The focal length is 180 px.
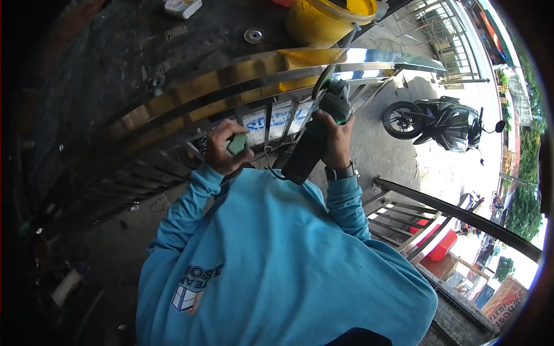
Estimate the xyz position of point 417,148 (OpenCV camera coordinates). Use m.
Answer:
(1.853, -0.344, 1.855)

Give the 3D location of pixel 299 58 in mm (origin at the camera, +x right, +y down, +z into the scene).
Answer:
(75, -458, 594)

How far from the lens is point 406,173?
1.87 m

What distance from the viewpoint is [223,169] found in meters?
0.35

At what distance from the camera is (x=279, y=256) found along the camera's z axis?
9.05 inches

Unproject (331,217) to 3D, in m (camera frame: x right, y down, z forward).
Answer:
(0.122, 0.102, 0.405)

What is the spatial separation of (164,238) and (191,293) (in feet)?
0.56

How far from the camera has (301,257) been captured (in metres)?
0.23

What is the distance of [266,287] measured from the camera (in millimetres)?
180

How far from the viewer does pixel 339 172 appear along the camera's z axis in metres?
0.36

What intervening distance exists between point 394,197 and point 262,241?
6.802 feet

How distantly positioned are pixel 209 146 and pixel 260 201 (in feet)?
0.53

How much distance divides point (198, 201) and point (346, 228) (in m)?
0.34

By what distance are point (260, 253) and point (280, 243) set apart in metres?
0.04

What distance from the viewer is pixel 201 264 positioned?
0.22m

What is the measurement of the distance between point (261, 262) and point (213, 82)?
2753 millimetres

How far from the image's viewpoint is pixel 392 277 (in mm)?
182

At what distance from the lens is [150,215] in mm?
1287
